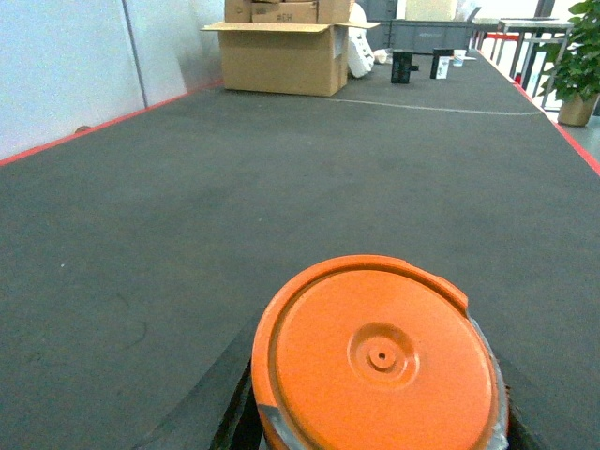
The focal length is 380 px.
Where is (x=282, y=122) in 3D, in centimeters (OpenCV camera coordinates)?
(-6.8, -33.3, 113.6)

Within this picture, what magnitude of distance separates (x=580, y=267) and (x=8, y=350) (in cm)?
71.1

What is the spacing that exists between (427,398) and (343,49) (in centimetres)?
164.3

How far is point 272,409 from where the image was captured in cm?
6.3

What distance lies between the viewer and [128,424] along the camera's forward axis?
32.3 centimetres

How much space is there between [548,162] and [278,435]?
39.70 inches

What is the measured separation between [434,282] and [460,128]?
45.10 inches

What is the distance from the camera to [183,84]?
1516mm

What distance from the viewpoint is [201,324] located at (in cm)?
42.3

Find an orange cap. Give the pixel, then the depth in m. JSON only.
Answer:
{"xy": [379, 355], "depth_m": 0.066}

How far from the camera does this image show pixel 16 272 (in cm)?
50.4

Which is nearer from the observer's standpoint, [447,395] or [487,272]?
[447,395]

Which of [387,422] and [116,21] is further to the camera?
[116,21]

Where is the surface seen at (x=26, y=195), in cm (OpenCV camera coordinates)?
(-53.3, -6.9, 71.0)

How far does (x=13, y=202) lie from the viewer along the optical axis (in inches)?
26.87

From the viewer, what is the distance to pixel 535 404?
64 millimetres

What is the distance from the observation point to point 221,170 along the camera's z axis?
2.680 ft

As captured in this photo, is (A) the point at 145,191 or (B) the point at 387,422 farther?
(A) the point at 145,191
